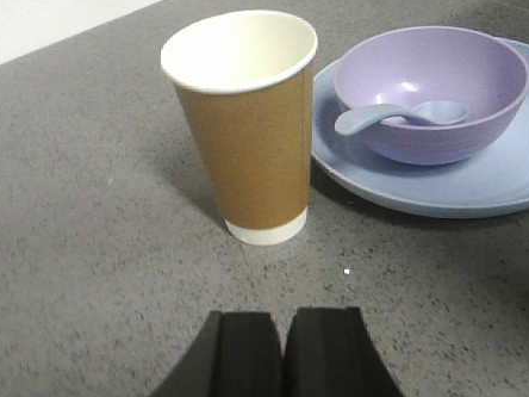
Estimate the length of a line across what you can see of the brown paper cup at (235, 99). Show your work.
Actual size ~ 14.1 cm
Edges: (230, 230), (240, 12)
Size in the image = sqrt((240 - 230)**2 + (230 - 12)**2) = 218 px
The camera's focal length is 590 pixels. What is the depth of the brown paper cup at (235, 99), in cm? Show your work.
Depth = focal length * actual size / size in the image = 590 * 14.1 / 218 = 38.2 cm
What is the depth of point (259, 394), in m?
0.088
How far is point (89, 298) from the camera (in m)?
0.378
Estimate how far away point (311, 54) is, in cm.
31.6
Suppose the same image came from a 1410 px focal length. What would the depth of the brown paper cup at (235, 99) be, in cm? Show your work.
Depth = focal length * actual size / size in the image = 1410 * 14.1 / 218 = 91.2 cm
